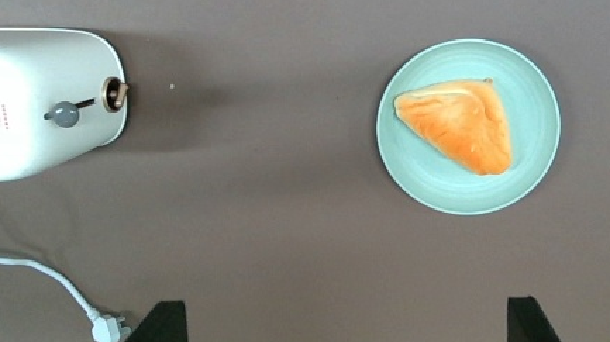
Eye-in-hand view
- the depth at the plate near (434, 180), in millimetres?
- Approximately 622 millimetres
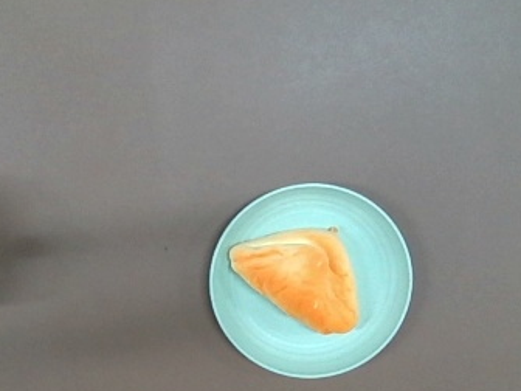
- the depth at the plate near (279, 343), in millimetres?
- Approximately 620 millimetres
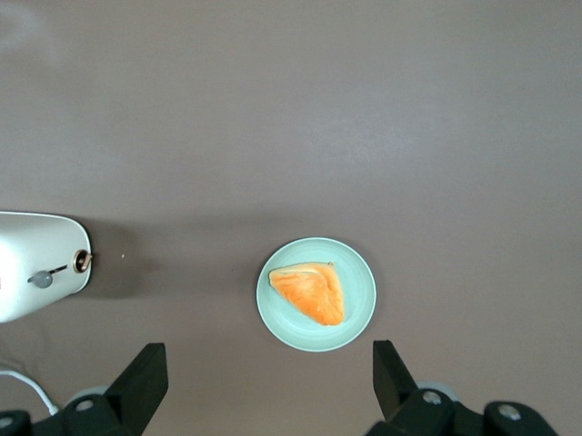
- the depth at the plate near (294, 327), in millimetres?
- Approximately 605 millimetres
